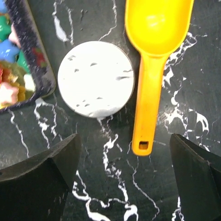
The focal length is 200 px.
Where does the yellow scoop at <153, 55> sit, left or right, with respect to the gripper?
right
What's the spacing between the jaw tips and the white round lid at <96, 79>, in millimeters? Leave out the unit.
92
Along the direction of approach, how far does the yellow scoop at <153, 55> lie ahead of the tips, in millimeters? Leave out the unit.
75
